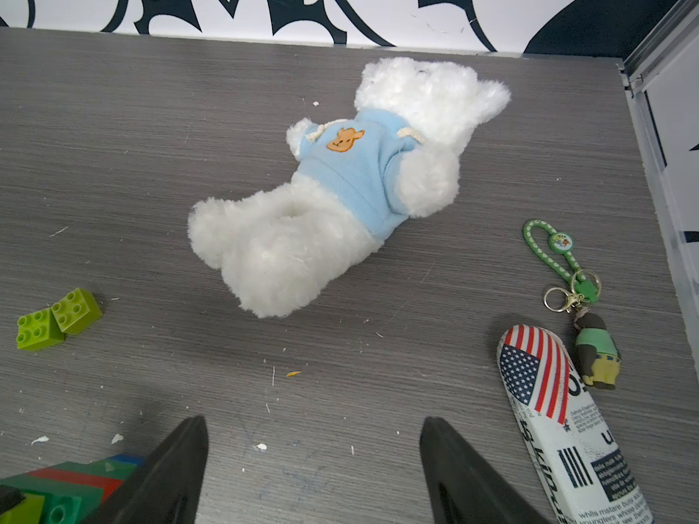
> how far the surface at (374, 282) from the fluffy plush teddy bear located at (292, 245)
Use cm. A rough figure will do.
15
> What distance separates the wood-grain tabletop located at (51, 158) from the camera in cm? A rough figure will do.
37
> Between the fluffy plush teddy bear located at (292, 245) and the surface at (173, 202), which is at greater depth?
surface at (173, 202)
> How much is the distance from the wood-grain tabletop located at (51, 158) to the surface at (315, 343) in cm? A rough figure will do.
44
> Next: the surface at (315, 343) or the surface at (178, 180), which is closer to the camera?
surface at (315, 343)
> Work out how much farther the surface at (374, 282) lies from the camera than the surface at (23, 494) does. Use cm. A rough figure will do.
17
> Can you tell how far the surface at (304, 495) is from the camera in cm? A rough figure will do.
25
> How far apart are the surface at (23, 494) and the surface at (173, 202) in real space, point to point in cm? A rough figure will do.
28
